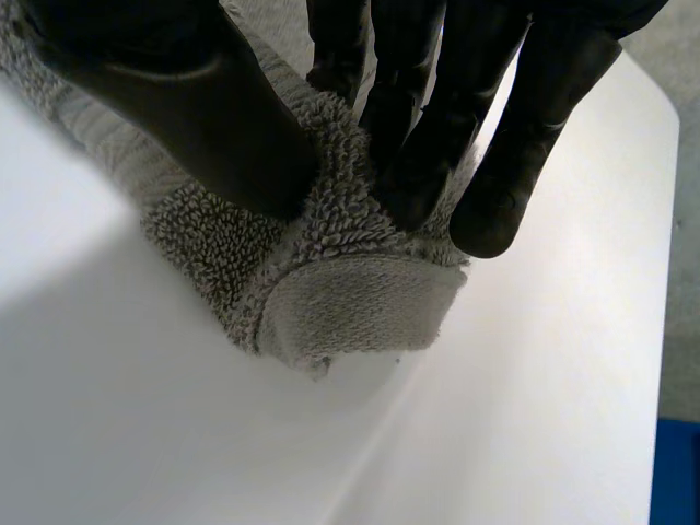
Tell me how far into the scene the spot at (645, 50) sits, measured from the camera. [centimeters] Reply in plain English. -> From the lens, the spot at (645, 50) is about 51cm away.
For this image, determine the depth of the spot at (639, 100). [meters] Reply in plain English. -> The distance between the lens and the spot at (639, 100) is 0.46m.
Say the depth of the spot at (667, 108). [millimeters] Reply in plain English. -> The distance between the lens and the spot at (667, 108) is 493mm.
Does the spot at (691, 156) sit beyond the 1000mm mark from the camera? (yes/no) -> no
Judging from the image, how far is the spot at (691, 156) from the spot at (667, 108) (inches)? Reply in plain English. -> The estimated distance from the spot at (667, 108) to the spot at (691, 156) is 4in.
